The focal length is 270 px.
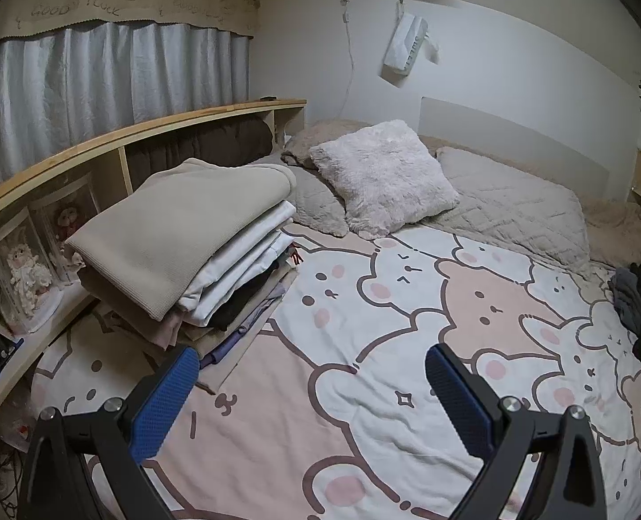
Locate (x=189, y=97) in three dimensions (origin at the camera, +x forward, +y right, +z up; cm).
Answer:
(84.9, -50.9, 65.1)

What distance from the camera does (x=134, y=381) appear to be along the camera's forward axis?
0.297 m

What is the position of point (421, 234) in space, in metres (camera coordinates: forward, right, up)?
(0.760, 0.294, 0.075)

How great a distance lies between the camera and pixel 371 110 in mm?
1132

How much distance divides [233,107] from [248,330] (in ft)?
2.196

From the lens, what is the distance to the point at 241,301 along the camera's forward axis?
38.7 centimetres

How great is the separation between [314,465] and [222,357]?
20.3 cm

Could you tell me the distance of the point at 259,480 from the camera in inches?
8.89

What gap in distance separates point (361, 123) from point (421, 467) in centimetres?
122.2

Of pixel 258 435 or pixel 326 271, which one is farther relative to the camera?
pixel 326 271

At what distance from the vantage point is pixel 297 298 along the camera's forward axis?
512 millimetres

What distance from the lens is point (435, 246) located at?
2.335ft

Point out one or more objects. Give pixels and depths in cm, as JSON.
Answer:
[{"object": "wooden shelf", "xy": [135, 131], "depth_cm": 41.8}]

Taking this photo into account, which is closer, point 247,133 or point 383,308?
point 383,308

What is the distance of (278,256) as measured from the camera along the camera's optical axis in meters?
0.437

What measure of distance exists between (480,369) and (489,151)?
1084 millimetres

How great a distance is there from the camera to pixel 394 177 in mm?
731
